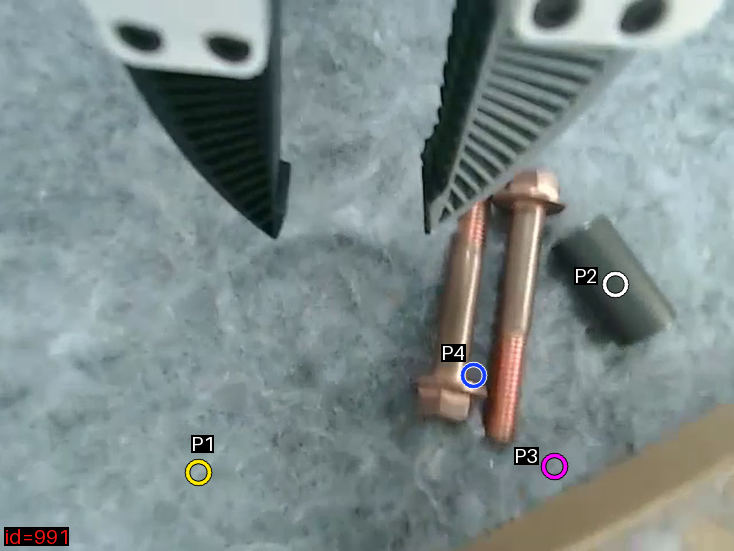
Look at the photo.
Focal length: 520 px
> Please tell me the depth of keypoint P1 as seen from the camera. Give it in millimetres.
about 128 mm
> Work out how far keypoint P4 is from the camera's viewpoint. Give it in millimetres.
about 145 mm
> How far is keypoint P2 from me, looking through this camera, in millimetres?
about 145 mm
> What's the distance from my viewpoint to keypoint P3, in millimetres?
about 139 mm
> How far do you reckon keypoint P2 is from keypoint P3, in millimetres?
about 53 mm
